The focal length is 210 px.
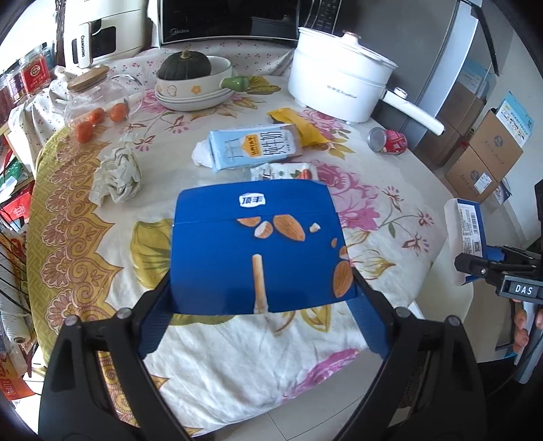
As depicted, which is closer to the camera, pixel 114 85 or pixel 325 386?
pixel 325 386

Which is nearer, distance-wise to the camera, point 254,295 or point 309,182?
point 254,295

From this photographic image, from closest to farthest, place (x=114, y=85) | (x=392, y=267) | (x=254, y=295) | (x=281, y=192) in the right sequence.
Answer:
(x=254, y=295), (x=281, y=192), (x=392, y=267), (x=114, y=85)

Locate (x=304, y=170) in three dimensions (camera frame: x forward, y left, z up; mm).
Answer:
(263, -55, 56)

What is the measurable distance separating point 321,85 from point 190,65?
0.251 meters

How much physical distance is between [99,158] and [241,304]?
330 mm

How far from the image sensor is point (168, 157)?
275mm

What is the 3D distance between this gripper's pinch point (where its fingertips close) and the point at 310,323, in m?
0.100

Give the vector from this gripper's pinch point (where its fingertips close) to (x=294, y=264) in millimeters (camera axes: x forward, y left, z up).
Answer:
(-36, -15, 11)

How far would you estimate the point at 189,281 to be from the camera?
0.298 ft

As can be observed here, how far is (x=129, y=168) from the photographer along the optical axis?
205 mm

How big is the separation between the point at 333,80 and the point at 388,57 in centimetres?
35.2

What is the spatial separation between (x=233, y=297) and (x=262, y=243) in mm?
29

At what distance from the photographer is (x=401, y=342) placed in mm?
50

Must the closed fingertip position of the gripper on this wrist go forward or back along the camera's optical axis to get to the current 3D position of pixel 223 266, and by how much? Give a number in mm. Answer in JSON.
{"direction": "back", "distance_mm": 37}

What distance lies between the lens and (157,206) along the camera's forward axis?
227 mm

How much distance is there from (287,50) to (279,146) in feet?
1.425

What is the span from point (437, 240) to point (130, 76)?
70.9 cm

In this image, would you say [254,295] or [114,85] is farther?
[114,85]

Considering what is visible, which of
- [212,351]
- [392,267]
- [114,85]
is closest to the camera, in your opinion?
[212,351]

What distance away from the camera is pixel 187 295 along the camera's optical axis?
3.47 inches

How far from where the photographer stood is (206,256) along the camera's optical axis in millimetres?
96

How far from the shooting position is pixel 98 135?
0.285 metres

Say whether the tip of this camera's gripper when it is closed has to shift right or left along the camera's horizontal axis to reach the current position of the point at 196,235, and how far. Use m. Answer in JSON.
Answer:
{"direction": "left", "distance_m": 0.033}

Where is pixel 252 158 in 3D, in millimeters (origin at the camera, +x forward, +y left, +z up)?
(242, 12, 65)

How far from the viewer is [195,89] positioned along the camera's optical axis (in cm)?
29.8

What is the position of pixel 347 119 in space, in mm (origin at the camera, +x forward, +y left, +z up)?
(392, -183, 202)
